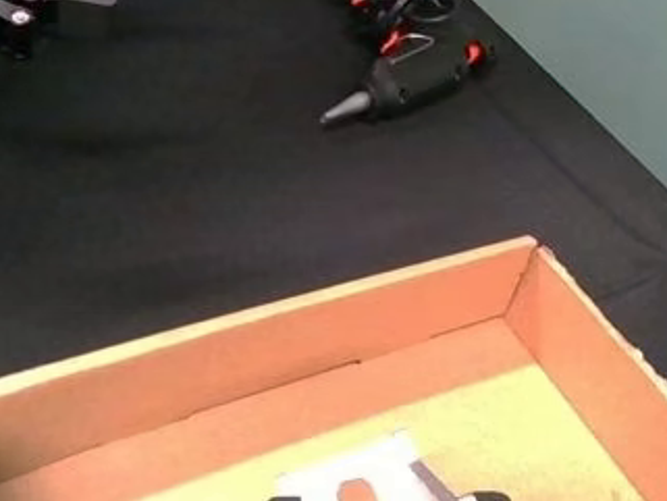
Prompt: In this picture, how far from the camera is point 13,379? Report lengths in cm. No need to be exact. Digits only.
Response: 22

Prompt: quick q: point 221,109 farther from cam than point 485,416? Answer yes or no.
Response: yes

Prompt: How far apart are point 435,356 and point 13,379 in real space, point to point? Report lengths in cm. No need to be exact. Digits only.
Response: 15

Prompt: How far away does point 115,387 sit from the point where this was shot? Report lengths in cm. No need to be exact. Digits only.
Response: 24

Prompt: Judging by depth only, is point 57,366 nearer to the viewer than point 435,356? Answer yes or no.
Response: yes

